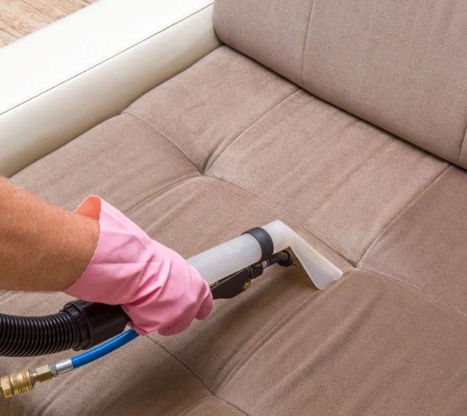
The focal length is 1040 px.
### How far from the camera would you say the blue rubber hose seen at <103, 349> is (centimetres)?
The camera is 112.7 centimeters from the blue rubber hose seen at <103, 349>.

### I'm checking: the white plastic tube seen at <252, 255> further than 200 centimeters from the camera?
Nope.

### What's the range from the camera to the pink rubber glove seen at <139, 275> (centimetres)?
That's 110.2 centimeters.

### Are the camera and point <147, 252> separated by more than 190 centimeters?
Nope.

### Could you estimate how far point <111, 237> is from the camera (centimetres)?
About 109.5 centimeters.

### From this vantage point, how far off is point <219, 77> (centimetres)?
153.7 centimeters, roughly.

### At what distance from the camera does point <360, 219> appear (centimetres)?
Approximately 130.9 centimeters.

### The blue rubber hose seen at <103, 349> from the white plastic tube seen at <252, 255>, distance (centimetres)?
My estimate is 20.7 centimeters.

